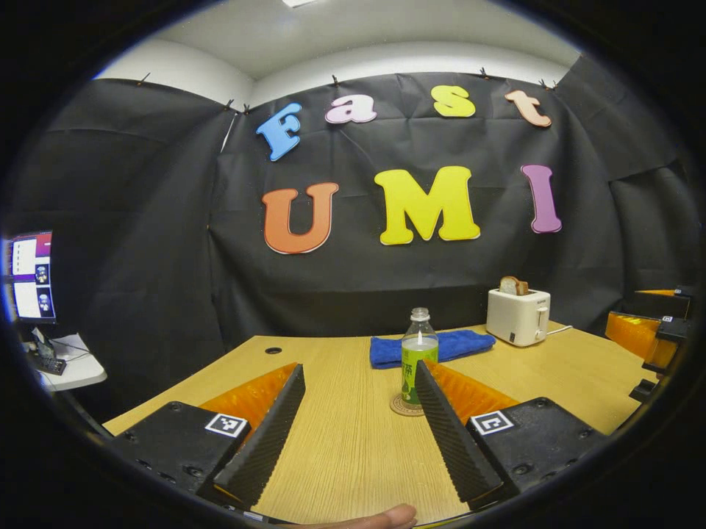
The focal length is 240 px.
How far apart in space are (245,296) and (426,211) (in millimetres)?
721

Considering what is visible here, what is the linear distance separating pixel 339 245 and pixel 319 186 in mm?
259

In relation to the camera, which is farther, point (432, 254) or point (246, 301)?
point (246, 301)

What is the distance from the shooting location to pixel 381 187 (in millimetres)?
727

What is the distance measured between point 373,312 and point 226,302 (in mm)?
548

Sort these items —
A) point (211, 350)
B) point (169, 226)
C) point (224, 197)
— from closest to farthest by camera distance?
point (169, 226) < point (211, 350) < point (224, 197)

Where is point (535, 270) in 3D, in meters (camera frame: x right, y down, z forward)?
(0.633, 0.019, 0.625)

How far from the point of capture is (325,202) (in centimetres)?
76.3

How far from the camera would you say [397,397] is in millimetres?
350

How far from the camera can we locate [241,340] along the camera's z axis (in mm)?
789

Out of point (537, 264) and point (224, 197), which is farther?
point (224, 197)

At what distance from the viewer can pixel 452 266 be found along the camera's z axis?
0.68 m

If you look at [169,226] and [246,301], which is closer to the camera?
[169,226]

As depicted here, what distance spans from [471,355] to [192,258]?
937 mm

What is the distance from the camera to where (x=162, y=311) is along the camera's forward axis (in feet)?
1.82

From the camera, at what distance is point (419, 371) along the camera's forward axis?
0.14 meters

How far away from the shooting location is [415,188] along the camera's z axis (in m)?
0.70

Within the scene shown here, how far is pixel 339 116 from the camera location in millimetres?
762

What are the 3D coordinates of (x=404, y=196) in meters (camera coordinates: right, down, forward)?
(0.164, -0.250, 0.710)

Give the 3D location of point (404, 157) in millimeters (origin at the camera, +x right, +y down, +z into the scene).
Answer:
(173, -417, 707)

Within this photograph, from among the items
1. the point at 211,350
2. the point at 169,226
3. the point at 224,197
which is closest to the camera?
the point at 169,226

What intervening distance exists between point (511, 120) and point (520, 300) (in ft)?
2.60

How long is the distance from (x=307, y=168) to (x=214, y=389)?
2.723 ft
